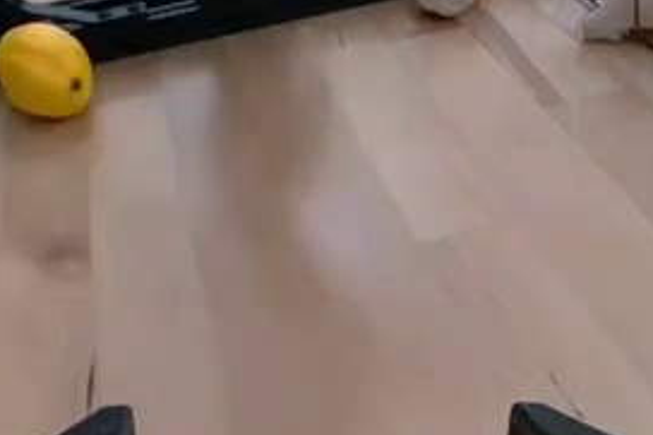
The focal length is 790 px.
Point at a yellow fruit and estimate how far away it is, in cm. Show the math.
Position in the image: (42, 66)
Edges: (43, 22), (43, 116)
Span in pixels = 116 - 22 = 94 px
Actual span ≈ 5.4 cm
Depth = focal length × actual span / span in pixels = 790 × 5.4 / 94 = 45.4 cm
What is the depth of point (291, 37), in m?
0.498
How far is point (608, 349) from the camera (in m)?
0.275
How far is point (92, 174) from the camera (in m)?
0.411
